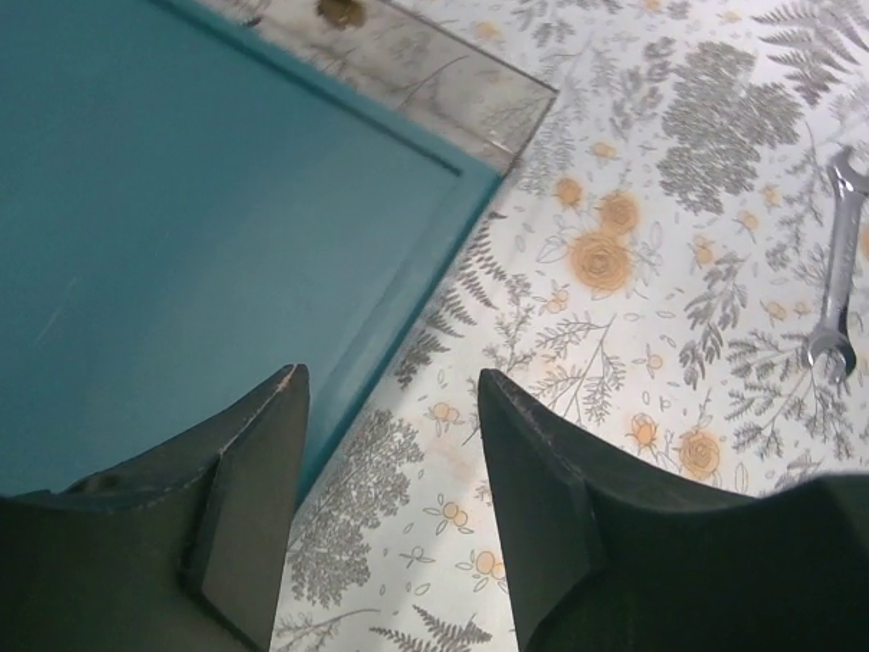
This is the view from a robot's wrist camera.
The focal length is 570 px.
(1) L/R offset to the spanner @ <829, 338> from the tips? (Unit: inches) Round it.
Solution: Should be 12 inches to the right.
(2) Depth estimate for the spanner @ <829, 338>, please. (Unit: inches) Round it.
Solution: 15 inches or so.
